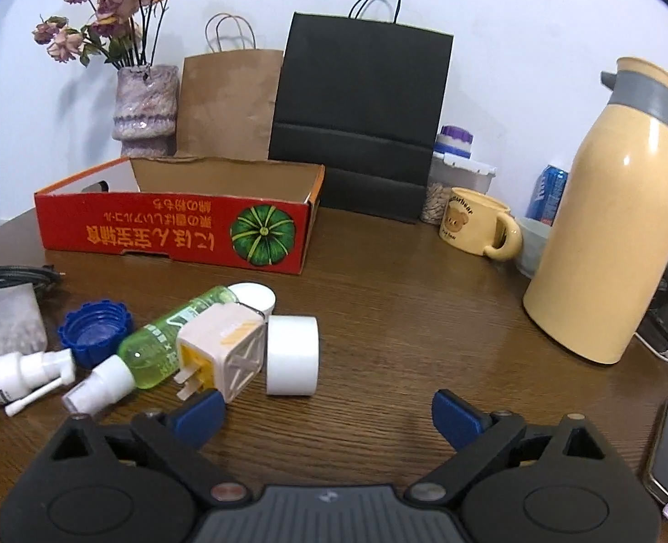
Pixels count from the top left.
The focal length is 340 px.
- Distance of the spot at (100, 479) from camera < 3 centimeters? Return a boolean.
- false
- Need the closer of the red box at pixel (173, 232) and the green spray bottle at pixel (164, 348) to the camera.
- the green spray bottle
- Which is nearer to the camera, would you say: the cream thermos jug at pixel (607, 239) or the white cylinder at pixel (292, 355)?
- the white cylinder
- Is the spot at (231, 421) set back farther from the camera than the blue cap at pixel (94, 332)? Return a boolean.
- false
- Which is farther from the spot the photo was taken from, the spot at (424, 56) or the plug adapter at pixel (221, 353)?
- the spot at (424, 56)
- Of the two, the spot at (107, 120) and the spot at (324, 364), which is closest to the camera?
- the spot at (324, 364)
